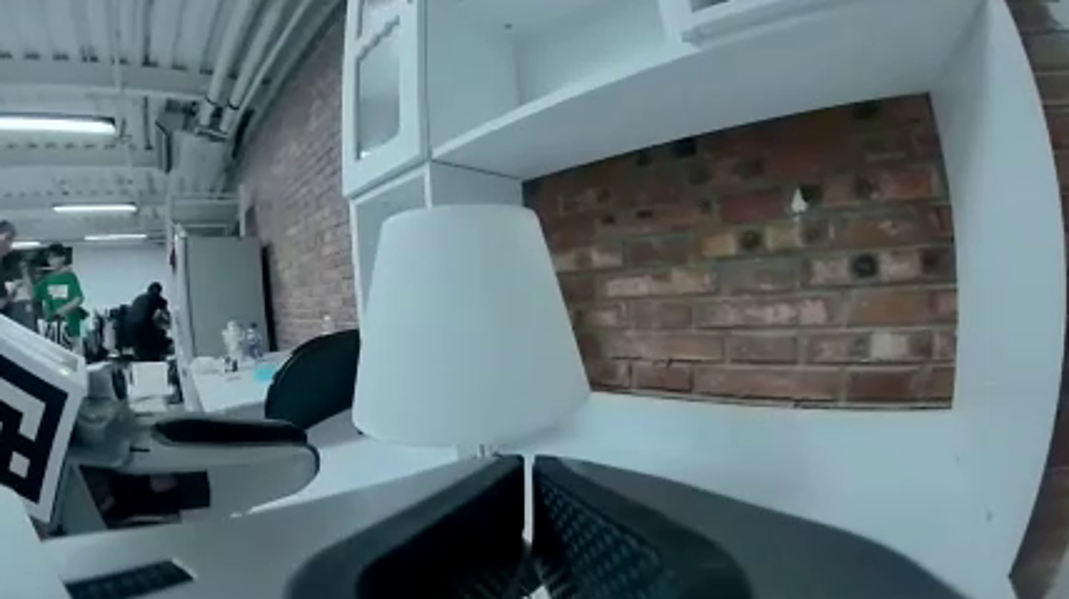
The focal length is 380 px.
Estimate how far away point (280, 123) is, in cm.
205.6
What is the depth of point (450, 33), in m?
0.602
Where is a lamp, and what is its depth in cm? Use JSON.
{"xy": [468, 345], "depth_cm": 25.6}
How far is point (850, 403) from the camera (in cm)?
46.4
